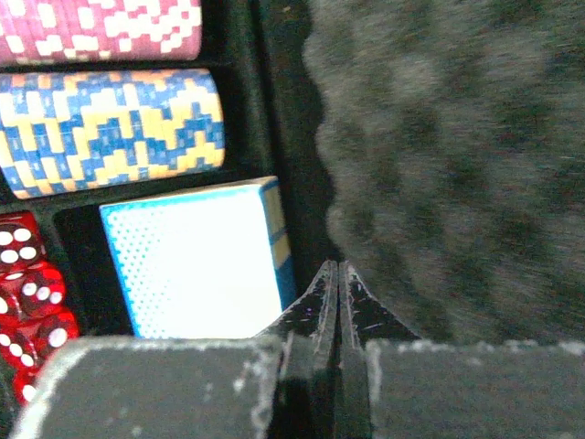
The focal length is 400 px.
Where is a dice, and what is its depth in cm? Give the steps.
Location: (8, 249)
Endpoints: (0, 215), (13, 270)
Apparent span = sqrt((13 - 0)**2 + (270 - 215)**2) = 57 px
True span ~ 1.9 cm
Distance = focal length * true span / apparent span = 400 * 1.9 / 57 = 13.3 cm
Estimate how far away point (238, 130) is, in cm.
15.7
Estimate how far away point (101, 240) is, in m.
0.16
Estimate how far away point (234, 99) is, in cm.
15.5
